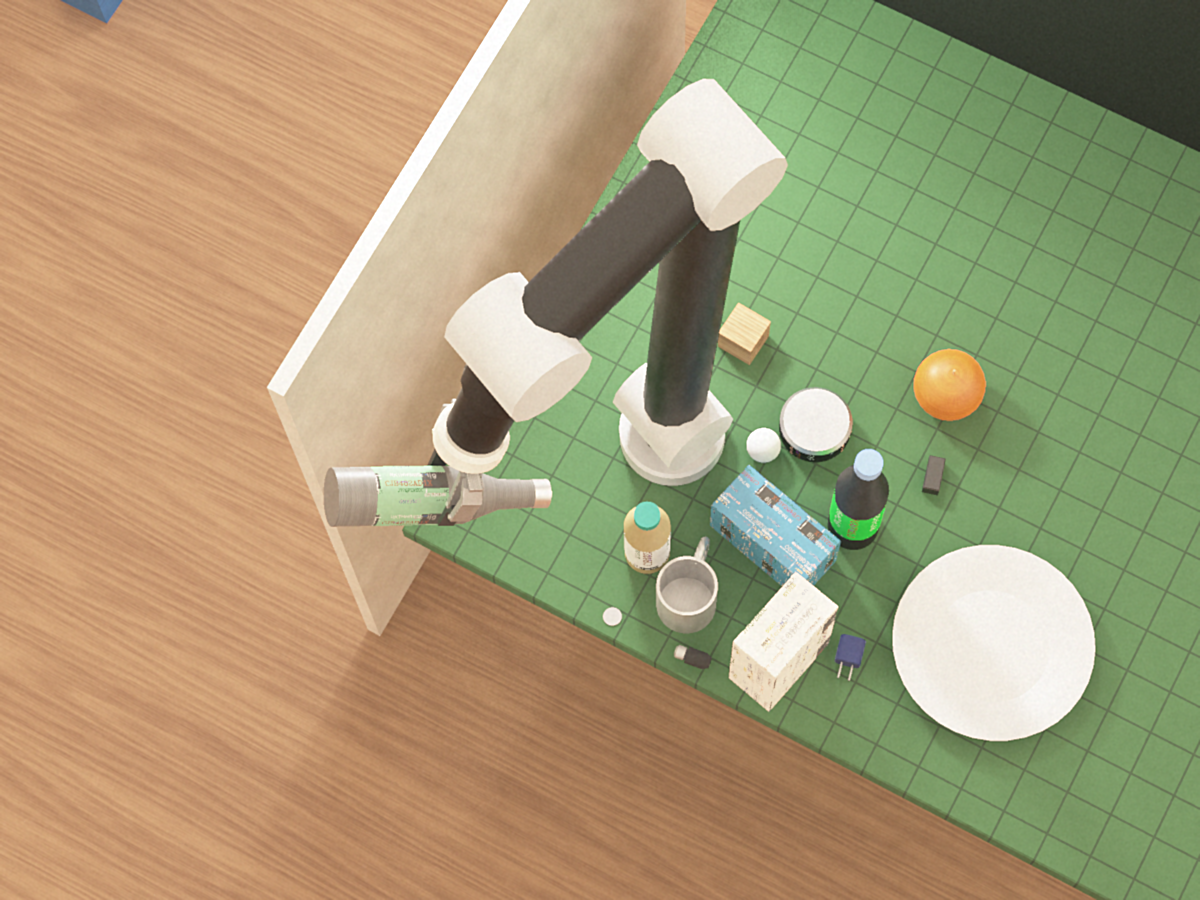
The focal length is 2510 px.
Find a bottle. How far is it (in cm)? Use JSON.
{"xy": [859, 502], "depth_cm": 278.6}
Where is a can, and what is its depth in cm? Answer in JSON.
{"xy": [815, 424], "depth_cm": 294.7}
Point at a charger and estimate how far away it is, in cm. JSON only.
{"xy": [850, 652], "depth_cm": 287.1}
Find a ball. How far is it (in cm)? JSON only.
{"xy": [763, 445], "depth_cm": 293.6}
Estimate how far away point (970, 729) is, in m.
2.84
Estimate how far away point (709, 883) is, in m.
3.44
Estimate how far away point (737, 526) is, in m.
2.86
